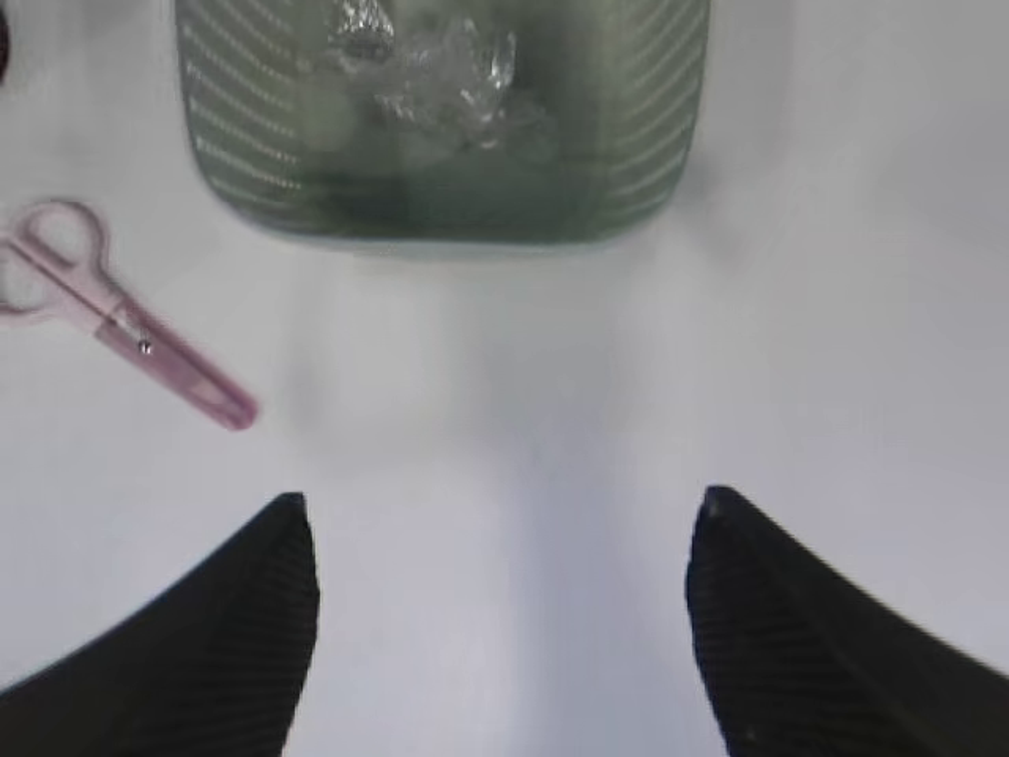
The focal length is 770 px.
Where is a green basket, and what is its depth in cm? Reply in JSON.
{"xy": [631, 158], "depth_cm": 28.2}
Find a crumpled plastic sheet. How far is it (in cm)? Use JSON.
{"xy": [417, 65], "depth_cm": 31.1}
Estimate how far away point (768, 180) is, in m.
0.31
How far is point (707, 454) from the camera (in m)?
0.31
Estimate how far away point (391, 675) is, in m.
0.31
